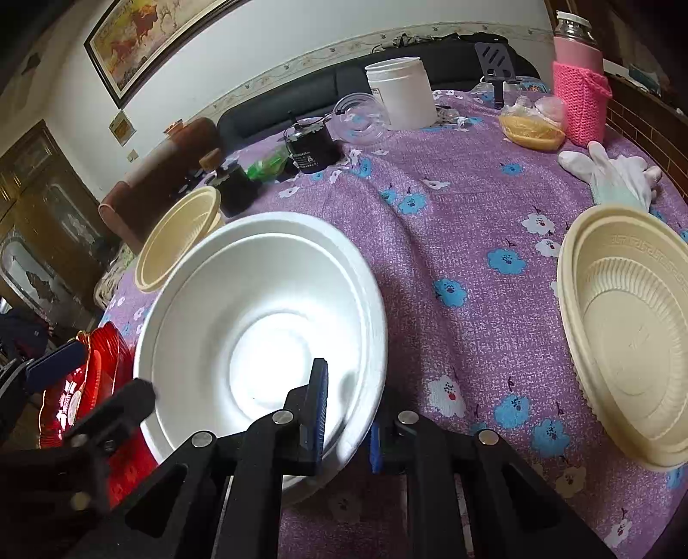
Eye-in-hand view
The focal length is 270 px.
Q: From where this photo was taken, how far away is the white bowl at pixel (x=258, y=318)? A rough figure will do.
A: Depth: 173mm.
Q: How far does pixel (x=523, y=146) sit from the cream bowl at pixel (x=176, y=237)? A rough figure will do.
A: 453mm
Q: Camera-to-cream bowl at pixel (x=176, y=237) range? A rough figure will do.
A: Somewhere near 303mm.
